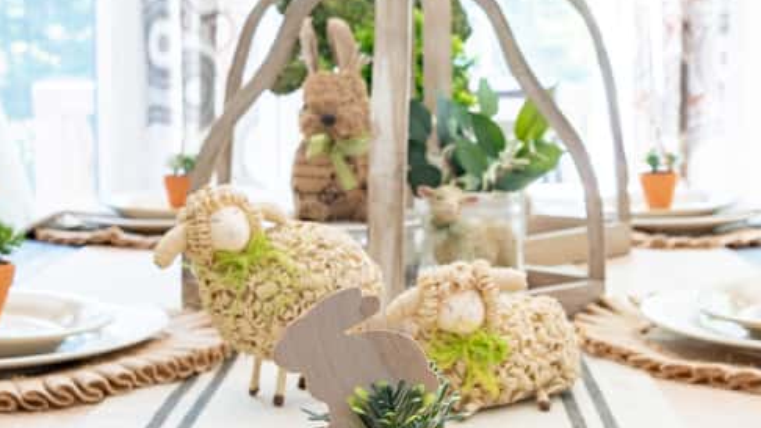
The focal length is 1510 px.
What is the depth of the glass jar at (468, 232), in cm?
144.4
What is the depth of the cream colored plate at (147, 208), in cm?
224.8
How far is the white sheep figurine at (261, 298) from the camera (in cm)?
111.6
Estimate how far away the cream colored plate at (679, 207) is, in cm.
223.8
